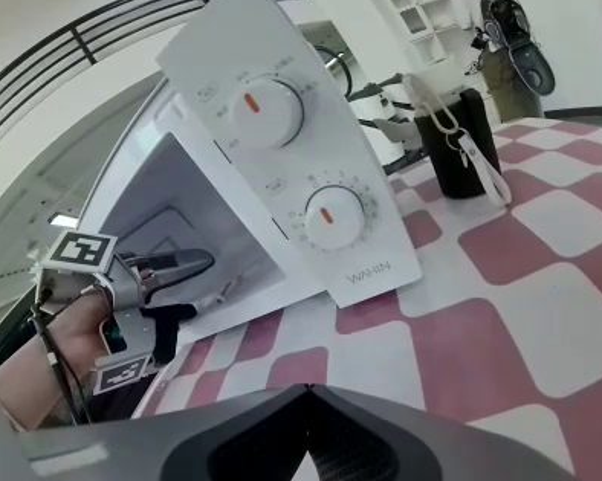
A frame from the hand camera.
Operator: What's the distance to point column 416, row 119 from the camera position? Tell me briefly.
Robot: Point column 416, row 119 lies at roughly 22.9 centimetres from the camera.
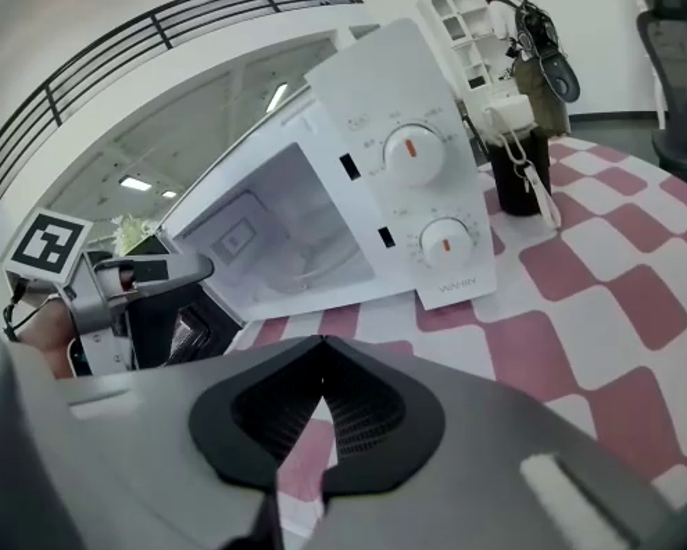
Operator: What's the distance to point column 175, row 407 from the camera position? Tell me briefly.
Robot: Point column 175, row 407 lies at roughly 4.8 centimetres from the camera.
